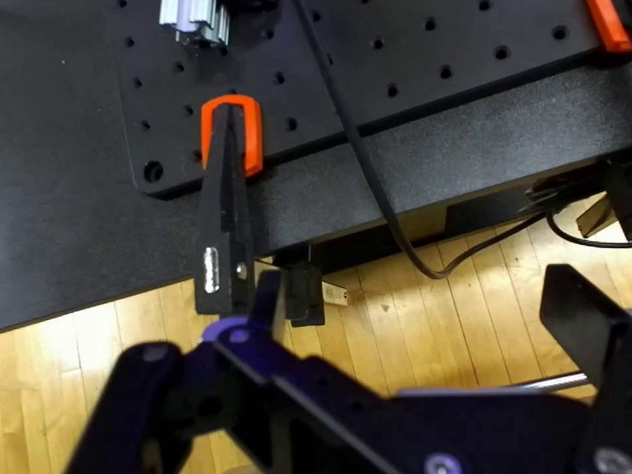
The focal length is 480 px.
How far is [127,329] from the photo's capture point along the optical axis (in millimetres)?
1121

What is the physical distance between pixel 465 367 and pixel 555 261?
0.888ft

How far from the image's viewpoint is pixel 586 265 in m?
0.919

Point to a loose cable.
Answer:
[371, 172]

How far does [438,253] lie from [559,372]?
0.315 metres

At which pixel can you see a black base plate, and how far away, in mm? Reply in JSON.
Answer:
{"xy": [358, 60], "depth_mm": 222}

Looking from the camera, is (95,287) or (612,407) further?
(95,287)

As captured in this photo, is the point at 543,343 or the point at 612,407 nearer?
the point at 612,407

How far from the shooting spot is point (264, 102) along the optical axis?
0.770 feet

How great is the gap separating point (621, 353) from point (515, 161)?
13.0cm

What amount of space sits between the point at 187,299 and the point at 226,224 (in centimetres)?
94.1

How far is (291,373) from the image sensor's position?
0.312 ft

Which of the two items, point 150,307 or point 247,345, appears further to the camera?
point 150,307

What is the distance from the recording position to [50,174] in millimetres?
278

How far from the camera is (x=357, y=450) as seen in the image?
0.076 meters

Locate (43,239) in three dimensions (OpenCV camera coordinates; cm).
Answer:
(-15.3, 0.1, 27.3)

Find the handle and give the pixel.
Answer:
(562, 381)

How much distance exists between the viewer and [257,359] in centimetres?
10.7

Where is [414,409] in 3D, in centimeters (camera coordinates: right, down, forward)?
(1.9, 3.3, 9.2)

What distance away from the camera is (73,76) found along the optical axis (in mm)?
285
